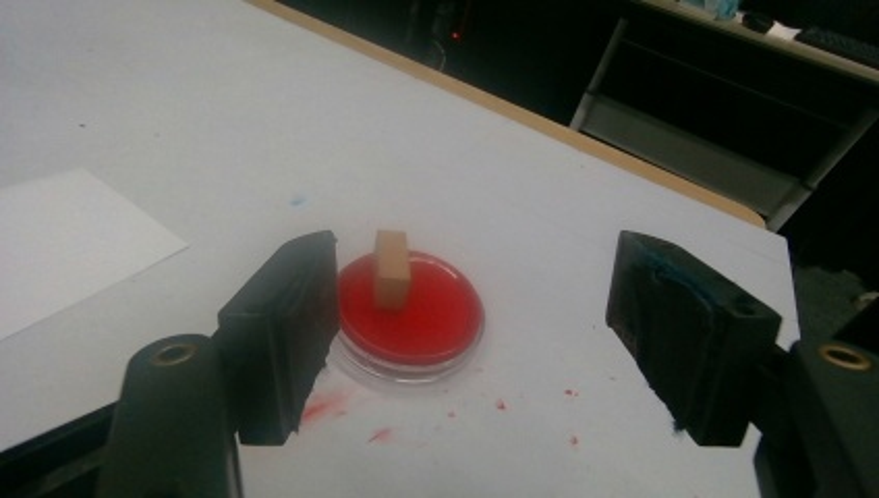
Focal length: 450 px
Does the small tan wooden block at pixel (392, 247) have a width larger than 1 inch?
No

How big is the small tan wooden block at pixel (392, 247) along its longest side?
1.5 inches

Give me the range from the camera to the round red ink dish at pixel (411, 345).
8.1 inches

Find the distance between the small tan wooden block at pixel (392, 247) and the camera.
8.7 inches

